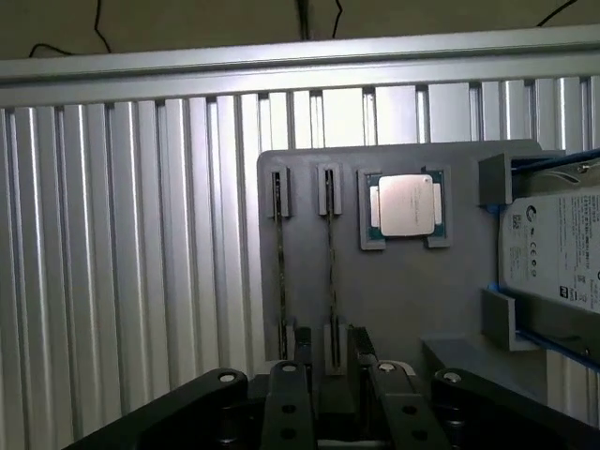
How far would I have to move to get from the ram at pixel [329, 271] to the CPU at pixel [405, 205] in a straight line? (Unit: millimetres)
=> Best guess: 72 millimeters.
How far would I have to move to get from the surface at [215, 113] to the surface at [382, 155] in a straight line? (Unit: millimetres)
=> Best guess: 131 millimeters.
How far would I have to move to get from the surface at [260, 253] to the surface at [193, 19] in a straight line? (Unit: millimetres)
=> Best guess: 1065 millimeters.
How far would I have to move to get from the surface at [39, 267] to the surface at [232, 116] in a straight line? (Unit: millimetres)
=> Best guess: 194 millimeters.
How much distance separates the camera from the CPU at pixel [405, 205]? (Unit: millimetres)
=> 255 millimeters or so.
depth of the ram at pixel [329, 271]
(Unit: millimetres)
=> Somewhere near 272 millimeters.
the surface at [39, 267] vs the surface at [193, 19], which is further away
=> The surface at [193, 19], by depth.
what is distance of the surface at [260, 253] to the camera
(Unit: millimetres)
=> About 281 millimeters.
